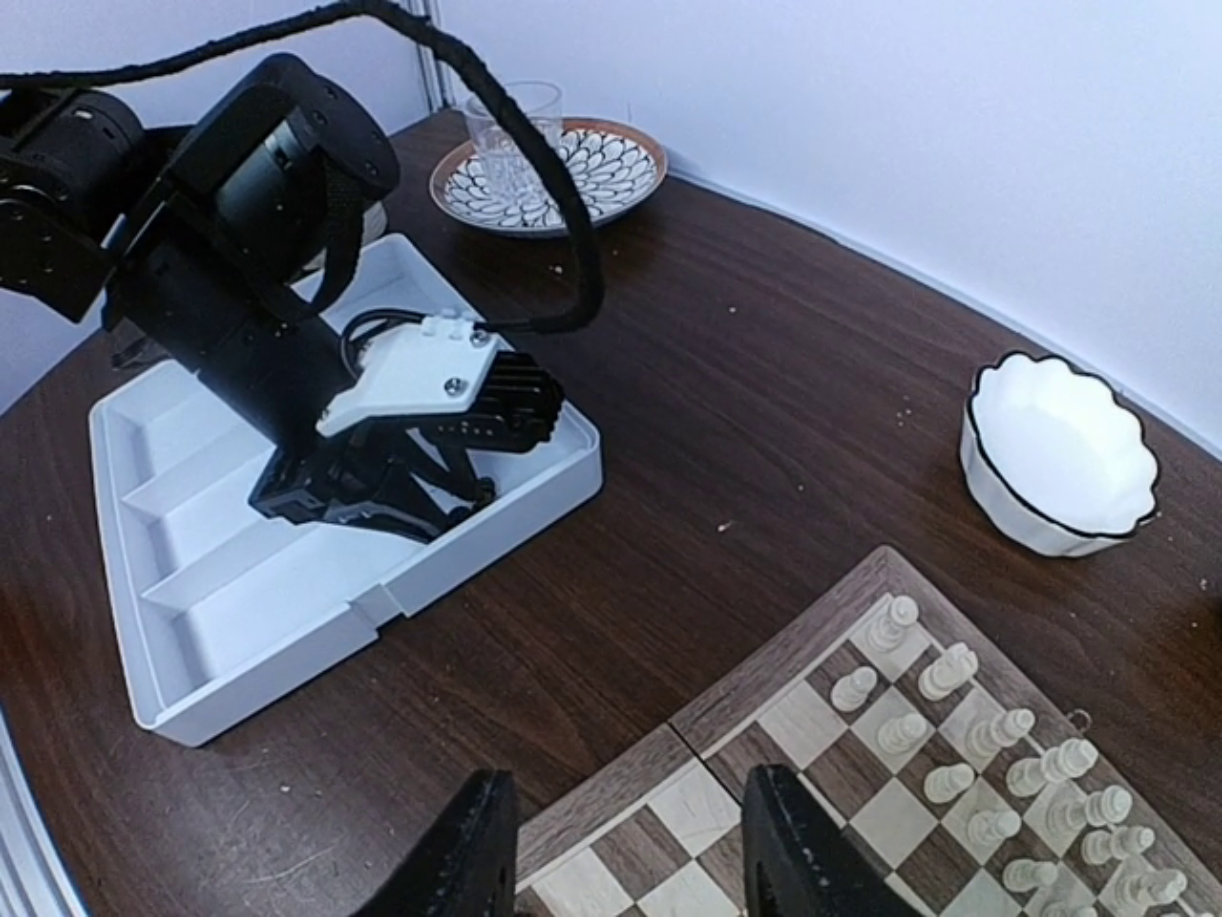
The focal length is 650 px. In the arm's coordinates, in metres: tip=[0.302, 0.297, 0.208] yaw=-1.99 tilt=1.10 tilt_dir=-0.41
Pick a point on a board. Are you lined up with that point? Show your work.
Board: at (642, 841)
Spot straight below the gripper: (645, 859)
Gap right in the picture ≈ -0.001 m
Gap up in the picture ≈ 0.009 m
Picture right, in the arm's axes = (cos(yaw), sin(yaw)) = (cos(-1.99), sin(-1.99)) = (-0.407, -0.913)
Picture up, in the arm's axes = (-sin(yaw), cos(yaw)) = (0.913, -0.407)
Move = gap right × picture right + gap up × picture up = -0.001 × (-0.407, -0.913) + 0.009 × (0.913, -0.407) = (0.009, -0.003) m
New position = tip + move = (0.302, 0.297) + (0.009, -0.003) = (0.311, 0.294) m
Distance to move = √(0.009² + (-0.003)²) = 0.009 m
Lined up (within 0.02 m)? 0.009 < 0.02, so yes
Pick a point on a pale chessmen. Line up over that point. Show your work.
Pale chessmen: at (951, 669)
Spot straight below the gripper: (645, 859)
Gap right in the picture ≈ 0.131 m
Gap up in the picture ≈ 0.063 m
Picture right, in the arm's axes = (cos(yaw), sin(yaw)) = (cos(-1.99), sin(-1.99)) = (-0.407, -0.913)
Picture up, in the arm's axes = (-sin(yaw), cos(yaw)) = (0.913, -0.407)
Move = gap right × picture right + gap up × picture up = 0.131 × (-0.407, -0.913) + 0.063 × (0.913, -0.407) = (0.004, -0.145) m
New position = tip + move = (0.302, 0.297) + (0.004, -0.145) = (0.306, 0.152) m
Distance to move = √(0.004² + (-0.145)²) = 0.145 m
Lined up before moving (within 0.02 m)? 0.145 ≥ 0.02, so no
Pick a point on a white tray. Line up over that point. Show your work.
White tray: at (235, 602)
Spot straight below the gripper: (645, 859)
Gap right in the picture ≈ -0.229 m
Gap up in the picture ≈ 0.123 m
Picture right, in the arm's axes = (cos(yaw), sin(yaw)) = (cos(-1.99), sin(-1.99)) = (-0.407, -0.913)
Picture up, in the arm's axes = (-sin(yaw), cos(yaw)) = (0.913, -0.407)
Move = gap right × picture right + gap up × picture up = -0.229 × (-0.407, -0.913) + 0.123 × (0.913, -0.407) = (0.206, 0.159) m
New position = tip + move = (0.302, 0.297) + (0.206, 0.159) = (0.508, 0.456) m
Distance to move = √(0.206² + 0.159²) = 0.260 m
Lined up before moving (within 0.02 m)? 0.260 ≥ 0.02, so no
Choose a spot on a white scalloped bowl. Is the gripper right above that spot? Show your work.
White scalloped bowl: at (1058, 463)
Spot straight below the gripper: (645, 859)
Gap right in the picture ≈ 0.275 m
Gap up in the picture ≈ 0.200 m
Picture right, in the arm's axes = (cos(yaw), sin(yaw)) = (cos(-1.99), sin(-1.99)) = (-0.407, -0.913)
Picture up, in the arm's axes = (-sin(yaw), cos(yaw)) = (0.913, -0.407)
Move = gap right × picture right + gap up × picture up = 0.275 × (-0.407, -0.913) + 0.200 × (0.913, -0.407) = (0.071, -0.332) m
New position = tip + move = (0.302, 0.297) + (0.071, -0.332) = (0.373, -0.035) m
Distance to move = √(0.071² + (-0.332)²) = 0.340 m
Lined up (within 0.02 m)? 0.340 ≥ 0.02, so no
